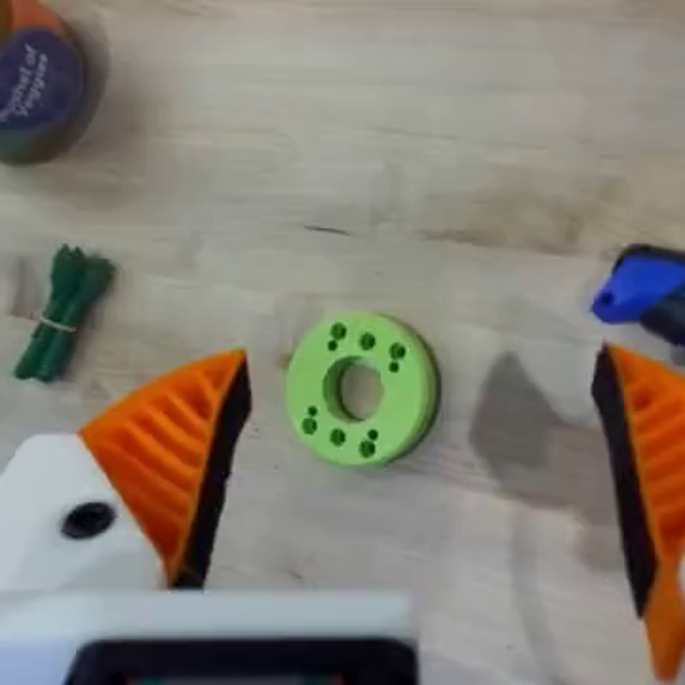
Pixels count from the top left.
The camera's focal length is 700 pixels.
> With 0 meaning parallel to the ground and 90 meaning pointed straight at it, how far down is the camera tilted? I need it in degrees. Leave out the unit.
64
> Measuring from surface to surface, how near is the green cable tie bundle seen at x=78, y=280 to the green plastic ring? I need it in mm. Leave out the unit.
162
